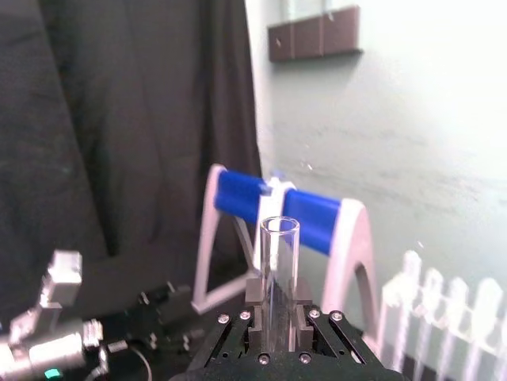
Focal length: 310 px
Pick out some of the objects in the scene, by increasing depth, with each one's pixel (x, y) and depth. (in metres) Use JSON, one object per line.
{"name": "blue and white stand", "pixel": [340, 231], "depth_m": 0.364}
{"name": "black curtain", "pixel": [115, 115], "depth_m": 0.739}

